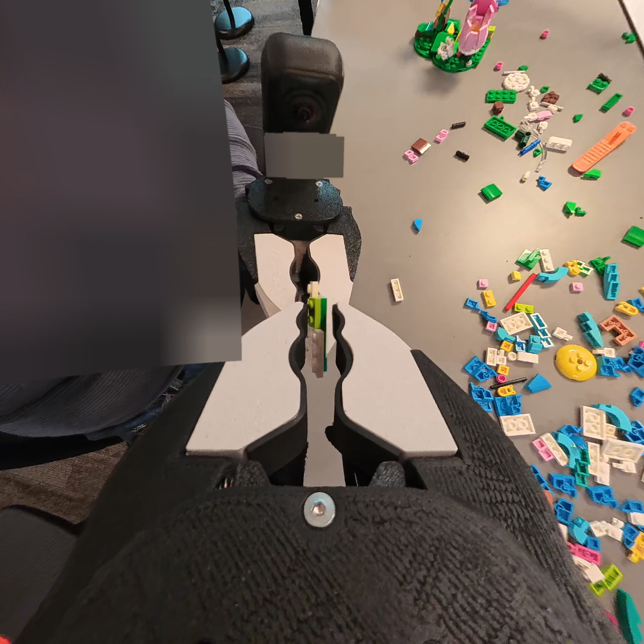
**Question:** What's the z-distance of pixel (454, 349) from the camera?
**Answer:** 26.1 cm

**Question:** Is pixel (546, 197) nearer to the camera than pixel (418, 108), or the other way round?
**Answer:** pixel (546, 197)

**Question:** I want to know how far pixel (539, 136) is from the camera.
**Answer:** 30.8 cm

**Question:** Looking at this photo, what's the depth of pixel (304, 44)?
**Answer:** 14.0 cm

**Question:** Let me know the depth of pixel (355, 173).
**Answer:** 33.3 cm

**Question:** Tell me the distance between the camera and pixel (439, 157).
**Answer:** 32.2 cm

**Question:** Judging from the image, how far is pixel (454, 349) from pixel (304, 44)?
**Answer:** 25.0 cm

